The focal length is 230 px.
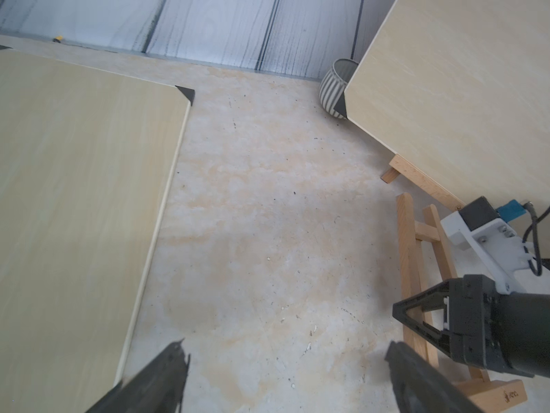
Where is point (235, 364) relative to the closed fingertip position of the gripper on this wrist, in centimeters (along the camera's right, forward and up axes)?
(-4.5, 14.7, -10.3)

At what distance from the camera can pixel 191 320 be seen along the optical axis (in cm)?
25.0

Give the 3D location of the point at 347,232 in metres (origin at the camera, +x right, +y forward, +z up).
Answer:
(0.116, 0.359, -0.039)

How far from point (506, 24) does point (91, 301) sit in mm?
563

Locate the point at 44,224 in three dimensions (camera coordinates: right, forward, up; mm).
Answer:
(-254, 260, -19)

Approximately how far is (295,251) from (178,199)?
0.17 metres

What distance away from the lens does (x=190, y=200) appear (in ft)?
1.06

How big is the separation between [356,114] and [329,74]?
10.0cm

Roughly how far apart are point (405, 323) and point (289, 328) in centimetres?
12.8

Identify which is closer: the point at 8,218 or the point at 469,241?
the point at 469,241

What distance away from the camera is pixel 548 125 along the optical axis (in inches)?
11.86

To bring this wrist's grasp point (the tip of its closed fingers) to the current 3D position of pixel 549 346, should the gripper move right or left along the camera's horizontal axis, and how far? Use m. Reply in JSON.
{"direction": "right", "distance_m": 0.179}

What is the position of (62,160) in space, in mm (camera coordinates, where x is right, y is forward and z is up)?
(-269, 302, 53)

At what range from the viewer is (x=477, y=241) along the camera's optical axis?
8.46 inches

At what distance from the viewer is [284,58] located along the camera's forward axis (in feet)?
1.75

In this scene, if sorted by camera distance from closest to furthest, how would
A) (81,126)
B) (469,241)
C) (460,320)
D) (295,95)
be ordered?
(460,320) → (469,241) → (81,126) → (295,95)

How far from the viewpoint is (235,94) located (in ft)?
1.50

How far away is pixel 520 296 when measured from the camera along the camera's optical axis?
0.17 meters

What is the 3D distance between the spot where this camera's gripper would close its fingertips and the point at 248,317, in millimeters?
189

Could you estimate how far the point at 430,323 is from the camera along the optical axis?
0.807ft

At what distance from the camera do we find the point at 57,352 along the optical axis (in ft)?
0.69

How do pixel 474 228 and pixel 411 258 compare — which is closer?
pixel 474 228

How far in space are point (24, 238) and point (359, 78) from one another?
0.48 m

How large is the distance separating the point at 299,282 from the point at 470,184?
1.041ft

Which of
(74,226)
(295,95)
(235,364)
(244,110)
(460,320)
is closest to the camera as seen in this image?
(460,320)

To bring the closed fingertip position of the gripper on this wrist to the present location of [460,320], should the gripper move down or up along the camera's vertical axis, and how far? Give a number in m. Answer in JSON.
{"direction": "down", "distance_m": 0.032}
